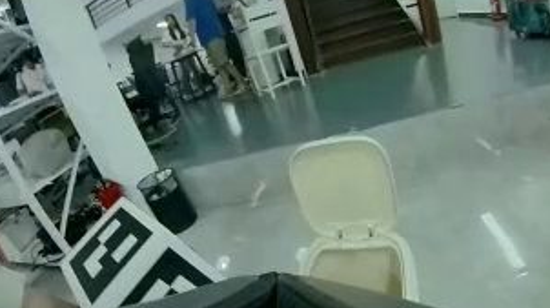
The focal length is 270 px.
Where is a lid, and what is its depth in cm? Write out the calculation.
Position in the image: (343, 177)
Edge pixels: (297, 199), (393, 177)
Size in the image = √((393 - 297)² + (199 - 177)²) = 98 px
Physical size ≈ 18.7 cm
Depth = focal length · physical size / size in the image = 270 · 18.7 / 98 = 51.5 cm
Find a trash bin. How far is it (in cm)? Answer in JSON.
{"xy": [168, 203], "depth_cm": 143.5}
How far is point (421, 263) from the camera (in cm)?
82.2
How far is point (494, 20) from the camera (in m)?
2.81
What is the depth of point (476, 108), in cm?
112.9
